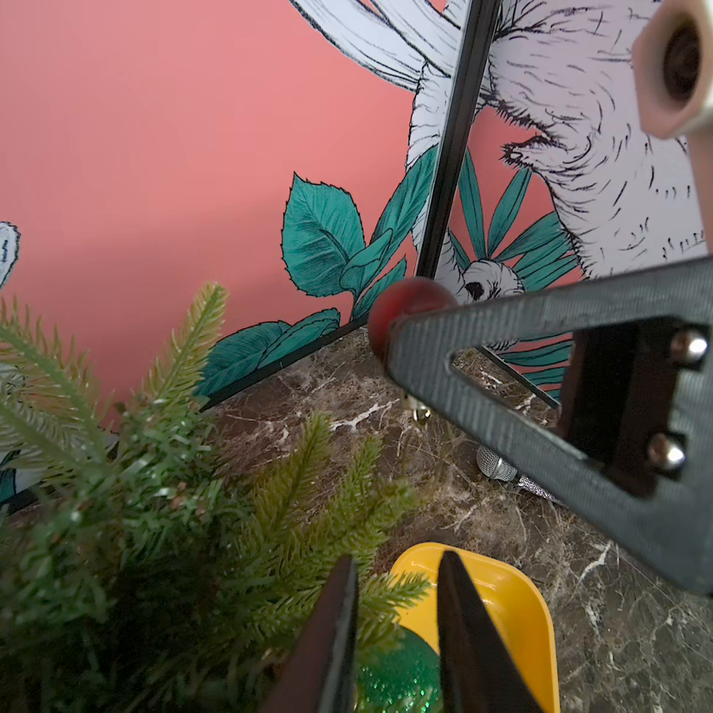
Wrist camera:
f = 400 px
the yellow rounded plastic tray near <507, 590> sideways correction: Right: 118 mm.
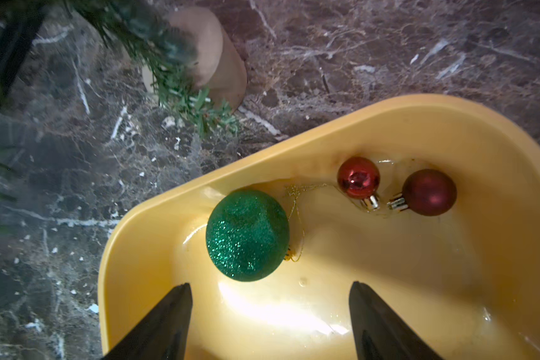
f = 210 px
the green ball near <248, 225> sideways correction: Left: 12 mm.
